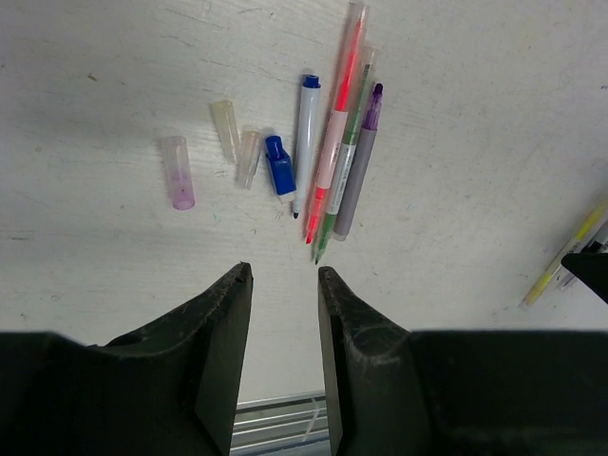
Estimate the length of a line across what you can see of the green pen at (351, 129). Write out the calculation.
Actual size: about 13.8 cm
Edges: (320, 257), (372, 48)
Apparent size = sqrt((372 - 320)^2 + (257 - 48)^2) = 215 px
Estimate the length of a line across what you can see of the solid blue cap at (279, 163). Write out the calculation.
Actual size: about 3.3 cm
Edges: (272, 136), (288, 192)
Apparent size = sqrt((288 - 272)^2 + (192 - 136)^2) = 58 px
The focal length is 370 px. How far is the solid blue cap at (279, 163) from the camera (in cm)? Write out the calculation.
Distance = focal length * actual size / apparent size = 370 * 3.3 / 58 = 21.1 cm
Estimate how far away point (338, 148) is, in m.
0.22
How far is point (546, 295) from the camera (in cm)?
44.9
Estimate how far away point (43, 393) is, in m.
0.04
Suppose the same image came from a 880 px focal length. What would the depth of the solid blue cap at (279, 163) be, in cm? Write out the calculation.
Distance = focal length * actual size / apparent size = 880 * 3.3 / 58 = 50.1 cm
